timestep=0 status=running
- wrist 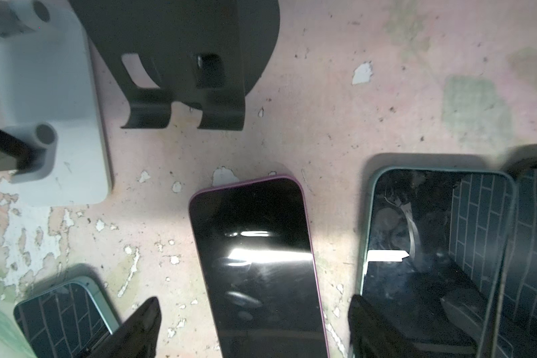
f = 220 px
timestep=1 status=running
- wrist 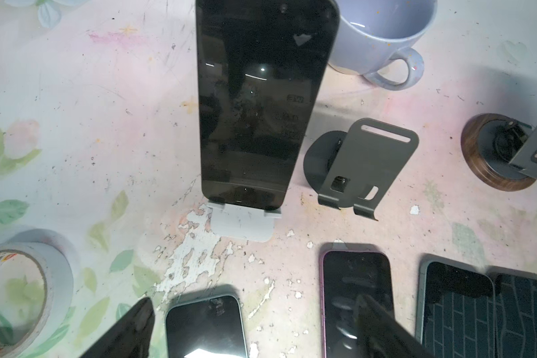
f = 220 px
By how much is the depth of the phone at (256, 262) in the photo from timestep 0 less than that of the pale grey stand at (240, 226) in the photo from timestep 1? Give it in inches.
3.5 in.
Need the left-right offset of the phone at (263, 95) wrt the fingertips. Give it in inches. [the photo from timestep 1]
0.3 in right.
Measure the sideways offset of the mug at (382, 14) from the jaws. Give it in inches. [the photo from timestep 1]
6.5 in right.
